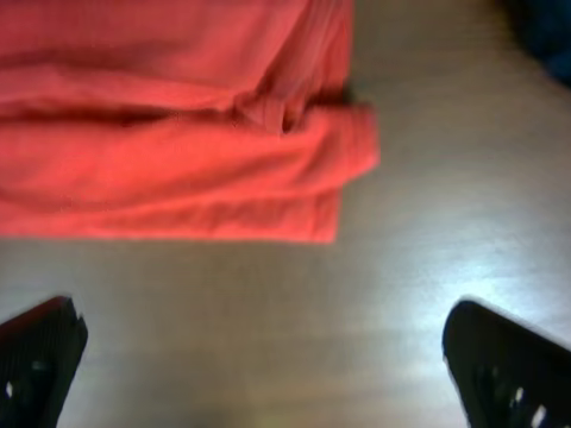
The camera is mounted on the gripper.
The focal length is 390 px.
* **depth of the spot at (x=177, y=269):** 30.1 cm
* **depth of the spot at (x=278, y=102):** 24.3 cm
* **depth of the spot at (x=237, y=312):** 31.0 cm
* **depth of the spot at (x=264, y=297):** 30.7 cm
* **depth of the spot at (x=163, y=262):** 29.9 cm
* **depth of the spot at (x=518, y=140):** 27.6 cm
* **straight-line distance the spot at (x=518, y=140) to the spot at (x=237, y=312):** 24.1 cm
